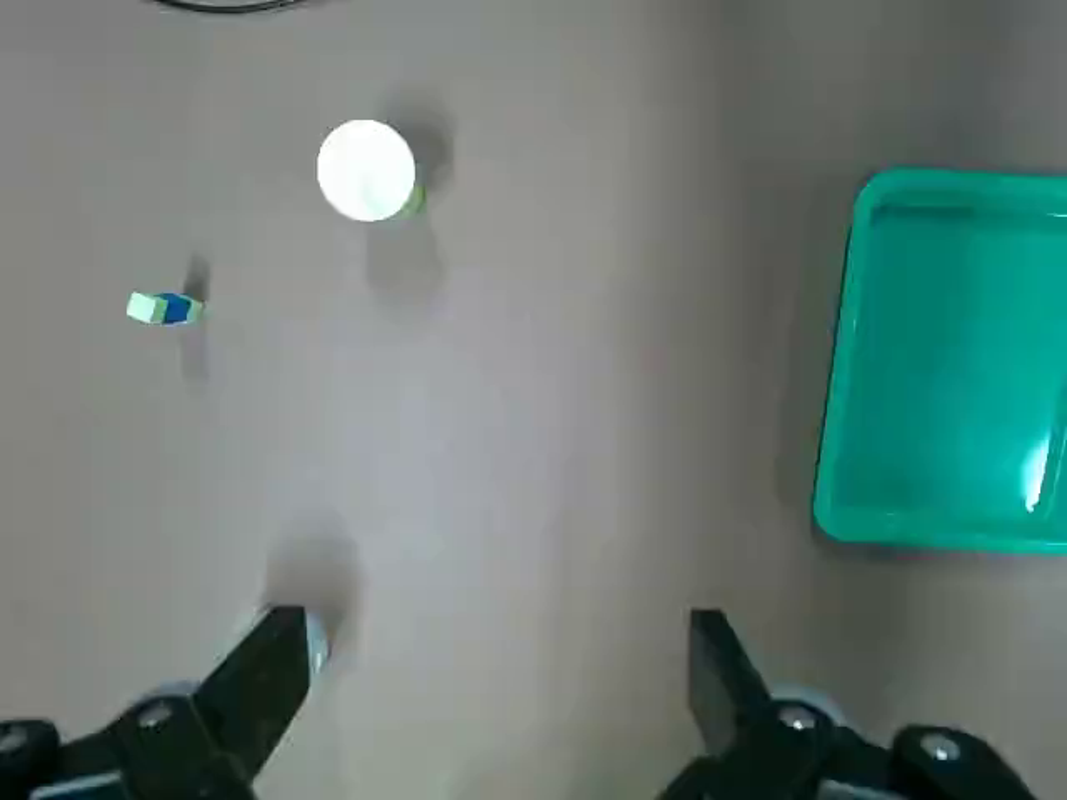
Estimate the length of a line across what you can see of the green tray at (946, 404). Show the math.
Actual size ≈ 33.2 cm
Edge pixels: (939, 546), (957, 173)
Size in the image = √((957 - 939)² + (546 - 173)²) = 373 px
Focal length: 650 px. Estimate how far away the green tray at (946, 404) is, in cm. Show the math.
Distance = focal length × actual size / size in the image = 650 × 33.2 / 373 = 57.9 cm
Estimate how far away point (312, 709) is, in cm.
66.5
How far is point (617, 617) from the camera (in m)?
0.641
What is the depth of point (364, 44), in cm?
56.4
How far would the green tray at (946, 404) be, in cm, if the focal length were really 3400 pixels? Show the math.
Distance = focal length × actual size / size in the image = 3400 × 33.2 / 373 = 302.6 cm
